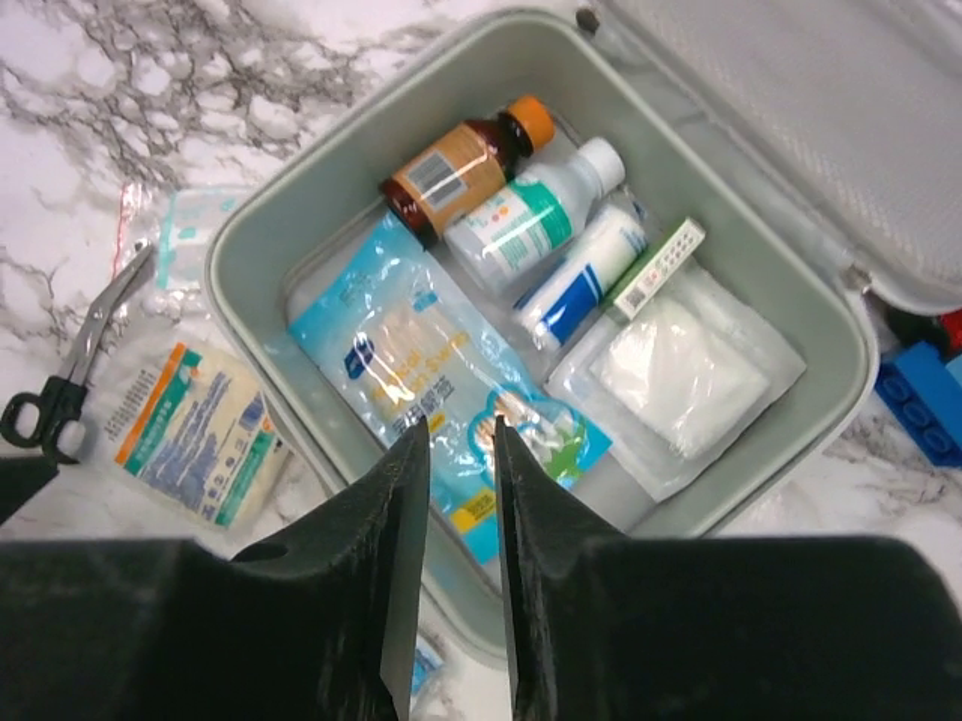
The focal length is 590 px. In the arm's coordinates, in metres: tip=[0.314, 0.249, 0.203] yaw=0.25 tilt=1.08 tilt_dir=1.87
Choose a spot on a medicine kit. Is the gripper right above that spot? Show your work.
Medicine kit: pixel (789, 156)
Where the gripper would land: (503, 467)
Error right in the image ≈ 0.129 m
Error up in the image ≈ 0.124 m
Image right, in the arm's axes = (cos(yaw), sin(yaw)) = (cos(0.25), sin(0.25)) = (0.969, 0.247)
Image up, in the arm's axes = (-sin(yaw), cos(yaw)) = (-0.247, 0.969)
Move = error right × image right + error up × image up = 0.129 × (0.969, 0.247) + 0.124 × (-0.247, 0.969) = (0.094, 0.152) m
New position = tip + move = (0.314, 0.249) + (0.094, 0.152) = (0.408, 0.401) m
Distance to move = √(0.094² + 0.152²) = 0.179 m
Lined up (within 0.02 m)? 0.179 ≥ 0.02, so no
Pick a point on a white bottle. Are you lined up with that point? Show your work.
White bottle: pixel (532, 217)
Where the gripper would land: (503, 467)
Error right in the image ≈ 0.020 m
Error up in the image ≈ 0.124 m
Image right, in the arm's axes = (cos(yaw), sin(yaw)) = (cos(0.25), sin(0.25)) = (0.969, 0.247)
Image up, in the arm's axes = (-sin(yaw), cos(yaw)) = (-0.247, 0.969)
Move = error right × image right + error up × image up = 0.020 × (0.969, 0.247) + 0.124 × (-0.247, 0.969) = (-0.011, 0.125) m
New position = tip + move = (0.314, 0.249) + (-0.011, 0.125) = (0.303, 0.374) m
Distance to move = √((-0.011)² + 0.125²) = 0.125 m
Lined up (within 0.02 m)? 0.125 ≥ 0.02, so no
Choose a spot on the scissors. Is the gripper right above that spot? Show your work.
Scissors: pixel (45, 419)
Where the gripper would land: (503, 467)
Error right in the image ≈ -0.278 m
Error up in the image ≈ 0.031 m
Image right, in the arm's axes = (cos(yaw), sin(yaw)) = (cos(0.25), sin(0.25)) = (0.969, 0.247)
Image up, in the arm's axes = (-sin(yaw), cos(yaw)) = (-0.247, 0.969)
Move = error right × image right + error up × image up = -0.278 × (0.969, 0.247) + 0.031 × (-0.247, 0.969) = (-0.277, -0.039) m
New position = tip + move = (0.314, 0.249) + (-0.277, -0.039) = (0.037, 0.210) m
Distance to move = √((-0.277)² + (-0.039)²) = 0.280 m
Lined up (within 0.02 m)? 0.280 ≥ 0.02, so no
